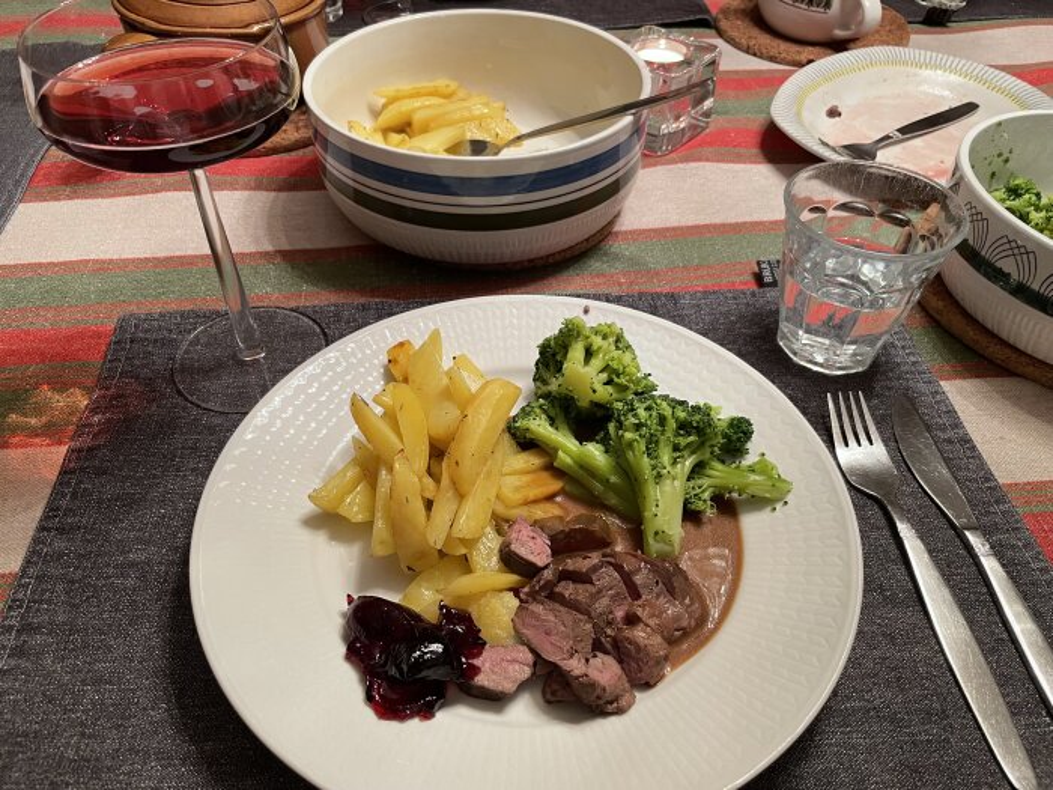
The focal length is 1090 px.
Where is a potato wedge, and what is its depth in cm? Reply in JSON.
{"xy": [409, 518], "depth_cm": 42.7}
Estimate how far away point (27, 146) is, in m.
0.67
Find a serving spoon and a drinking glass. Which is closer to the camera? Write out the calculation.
Serving spoon: at (576, 121), depth ≈ 59.5 cm
Drinking glass: at (858, 258), depth ≈ 50.6 cm
Comparison: 50.6 < 59.5
Closer: drinking glass
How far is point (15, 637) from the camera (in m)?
0.43
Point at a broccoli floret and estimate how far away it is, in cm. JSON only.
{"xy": [661, 459], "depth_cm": 45.5}
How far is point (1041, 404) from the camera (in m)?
0.54
